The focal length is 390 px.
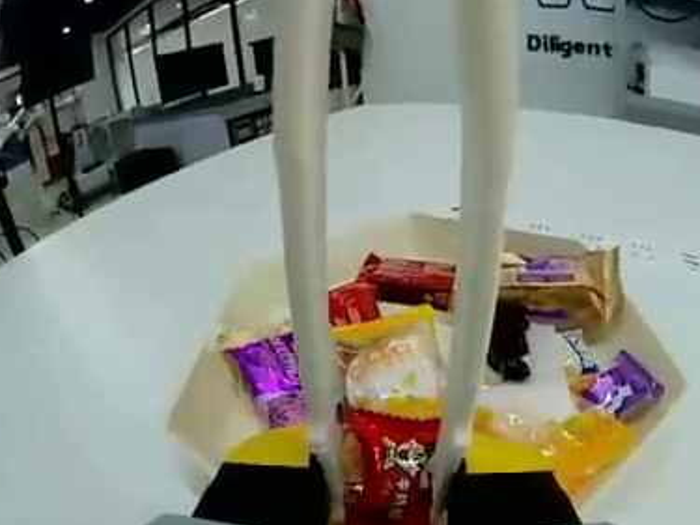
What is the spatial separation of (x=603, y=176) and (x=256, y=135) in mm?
2016

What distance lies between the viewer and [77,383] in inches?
7.93

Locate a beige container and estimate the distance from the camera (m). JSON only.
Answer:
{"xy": [202, 398], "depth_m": 0.150}

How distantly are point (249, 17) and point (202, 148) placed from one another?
92.54 inches

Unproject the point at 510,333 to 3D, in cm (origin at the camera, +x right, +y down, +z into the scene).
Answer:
(7.1, 3.2, 16.3)

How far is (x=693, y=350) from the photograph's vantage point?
0.150 metres

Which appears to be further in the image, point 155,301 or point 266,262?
point 155,301

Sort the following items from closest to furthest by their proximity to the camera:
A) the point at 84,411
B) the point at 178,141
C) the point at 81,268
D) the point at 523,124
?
the point at 84,411, the point at 81,268, the point at 523,124, the point at 178,141

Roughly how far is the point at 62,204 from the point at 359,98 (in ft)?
11.254

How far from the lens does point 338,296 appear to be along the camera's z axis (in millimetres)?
210

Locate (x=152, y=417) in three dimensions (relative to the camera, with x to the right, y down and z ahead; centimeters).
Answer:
(-10.5, 8.1, 17.7)

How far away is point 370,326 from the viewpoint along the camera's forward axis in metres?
0.174

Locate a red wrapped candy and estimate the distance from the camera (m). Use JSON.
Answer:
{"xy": [392, 481], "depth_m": 0.099}

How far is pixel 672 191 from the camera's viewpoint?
12.52 inches

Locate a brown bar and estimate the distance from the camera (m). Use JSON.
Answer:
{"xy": [555, 286], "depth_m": 0.170}

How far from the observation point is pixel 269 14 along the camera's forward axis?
334.6cm

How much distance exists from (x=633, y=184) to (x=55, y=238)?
756 mm

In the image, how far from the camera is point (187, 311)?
259 mm

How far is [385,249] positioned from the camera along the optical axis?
0.253m

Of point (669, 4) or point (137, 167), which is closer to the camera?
point (669, 4)
